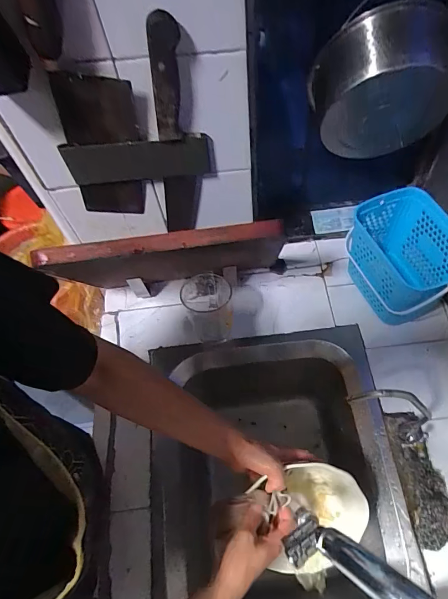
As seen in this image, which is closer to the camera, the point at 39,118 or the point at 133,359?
the point at 133,359

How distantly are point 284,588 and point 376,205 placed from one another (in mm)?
713

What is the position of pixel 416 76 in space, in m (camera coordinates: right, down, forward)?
(0.242, -0.267, 0.478)

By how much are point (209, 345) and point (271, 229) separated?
10.55 inches

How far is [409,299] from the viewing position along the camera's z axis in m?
0.597

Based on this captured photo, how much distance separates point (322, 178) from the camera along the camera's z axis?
0.784m

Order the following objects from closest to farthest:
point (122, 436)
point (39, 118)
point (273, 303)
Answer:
1. point (39, 118)
2. point (122, 436)
3. point (273, 303)

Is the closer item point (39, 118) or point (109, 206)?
point (39, 118)

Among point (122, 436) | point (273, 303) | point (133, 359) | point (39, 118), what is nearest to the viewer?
point (133, 359)

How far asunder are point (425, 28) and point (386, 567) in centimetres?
56.9

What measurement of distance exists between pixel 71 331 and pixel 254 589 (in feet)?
1.794

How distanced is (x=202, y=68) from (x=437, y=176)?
1.700ft

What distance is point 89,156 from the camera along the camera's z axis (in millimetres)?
558

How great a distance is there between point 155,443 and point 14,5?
549 millimetres

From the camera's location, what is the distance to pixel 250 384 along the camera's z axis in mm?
799

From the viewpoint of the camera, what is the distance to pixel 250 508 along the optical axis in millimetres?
432

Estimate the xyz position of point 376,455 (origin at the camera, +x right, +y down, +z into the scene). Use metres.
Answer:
(0.251, 0.258, 0.526)

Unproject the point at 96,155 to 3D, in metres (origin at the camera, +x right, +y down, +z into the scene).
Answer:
(-0.165, -0.182, 0.557)

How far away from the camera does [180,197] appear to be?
23.87 inches

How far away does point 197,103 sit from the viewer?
0.531m

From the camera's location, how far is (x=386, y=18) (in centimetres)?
48.7

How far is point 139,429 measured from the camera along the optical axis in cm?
61.4

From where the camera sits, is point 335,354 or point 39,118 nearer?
point 39,118
